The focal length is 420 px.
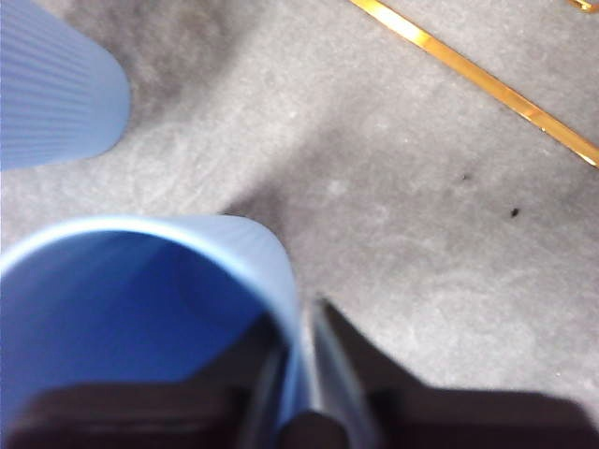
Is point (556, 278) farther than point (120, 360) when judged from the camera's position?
Yes

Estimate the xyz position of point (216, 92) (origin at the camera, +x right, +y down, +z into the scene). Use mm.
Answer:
(-41, -60, 192)

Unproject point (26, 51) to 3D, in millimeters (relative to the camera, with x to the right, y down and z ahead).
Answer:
(-91, -56, 137)

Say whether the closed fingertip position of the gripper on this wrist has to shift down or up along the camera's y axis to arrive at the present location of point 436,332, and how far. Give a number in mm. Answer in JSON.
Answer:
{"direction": "down", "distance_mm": 19}

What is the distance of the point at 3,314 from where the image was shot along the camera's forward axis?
10.6cm

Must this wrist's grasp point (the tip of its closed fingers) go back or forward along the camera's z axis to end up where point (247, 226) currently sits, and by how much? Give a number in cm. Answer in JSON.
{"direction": "forward", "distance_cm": 5.0}

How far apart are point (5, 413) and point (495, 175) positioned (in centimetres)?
18.1

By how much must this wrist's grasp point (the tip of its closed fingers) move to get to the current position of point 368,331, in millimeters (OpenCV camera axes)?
(27, 20, 71)

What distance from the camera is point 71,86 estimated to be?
0.529ft

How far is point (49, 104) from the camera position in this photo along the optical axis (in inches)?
5.90

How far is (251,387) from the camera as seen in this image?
72 mm

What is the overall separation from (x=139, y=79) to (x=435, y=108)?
0.444 feet

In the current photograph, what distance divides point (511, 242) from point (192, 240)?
0.442 feet

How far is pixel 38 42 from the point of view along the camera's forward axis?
144 mm

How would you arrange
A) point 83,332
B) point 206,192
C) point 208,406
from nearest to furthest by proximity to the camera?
1. point 208,406
2. point 83,332
3. point 206,192

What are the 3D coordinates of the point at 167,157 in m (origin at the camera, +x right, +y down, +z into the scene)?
(-0.067, -0.031, 0.201)

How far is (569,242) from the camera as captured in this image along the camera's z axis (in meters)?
0.17

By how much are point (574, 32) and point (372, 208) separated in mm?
102

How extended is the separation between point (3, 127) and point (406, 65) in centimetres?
14.8

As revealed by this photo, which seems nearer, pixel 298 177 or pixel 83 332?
pixel 83 332

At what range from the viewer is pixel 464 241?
180mm

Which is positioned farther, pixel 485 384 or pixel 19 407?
pixel 485 384

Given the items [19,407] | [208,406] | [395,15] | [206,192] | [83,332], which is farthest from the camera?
[206,192]

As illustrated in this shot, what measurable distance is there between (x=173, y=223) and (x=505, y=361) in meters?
0.15

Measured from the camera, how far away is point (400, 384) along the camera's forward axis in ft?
0.26

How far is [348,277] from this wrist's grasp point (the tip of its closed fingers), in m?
0.07

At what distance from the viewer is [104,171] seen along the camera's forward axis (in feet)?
0.69
